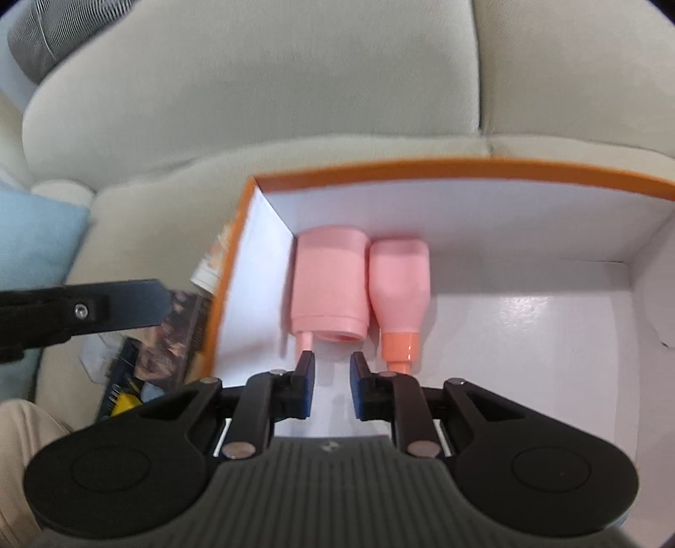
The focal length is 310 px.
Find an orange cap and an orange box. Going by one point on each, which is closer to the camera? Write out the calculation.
Orange cap: at (400, 346), depth ≈ 18.6 cm
Orange box: at (422, 167), depth ≈ 13.2 cm
Comparison: 13.2 < 18.6
Closer: orange box
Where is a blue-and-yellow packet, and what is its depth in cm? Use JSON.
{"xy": [121, 389], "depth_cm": 22.8}
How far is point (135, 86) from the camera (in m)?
0.300
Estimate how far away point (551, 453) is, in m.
0.048
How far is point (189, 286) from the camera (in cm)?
27.6
